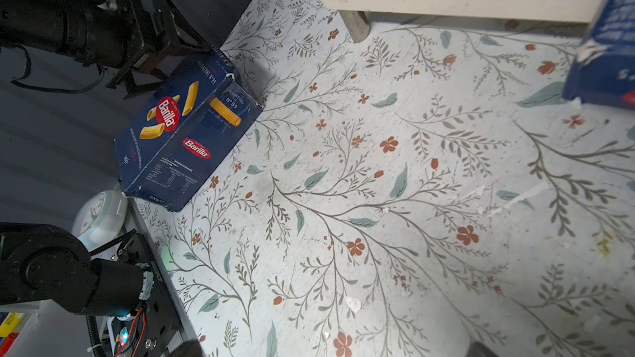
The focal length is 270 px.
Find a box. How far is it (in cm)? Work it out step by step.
Pixel: (199, 114)
Edge pixels: (130, 195), (236, 70)
Size in the image = √((236 − 130)² + (195 − 70)²) = 164 px
Physical size ≈ 20.0 cm
Distance = focal length × physical size ÷ size in the image = 270 × 20.0 ÷ 164 = 32.9 cm
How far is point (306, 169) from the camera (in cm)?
29.7
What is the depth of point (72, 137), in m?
0.47
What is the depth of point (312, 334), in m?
0.23
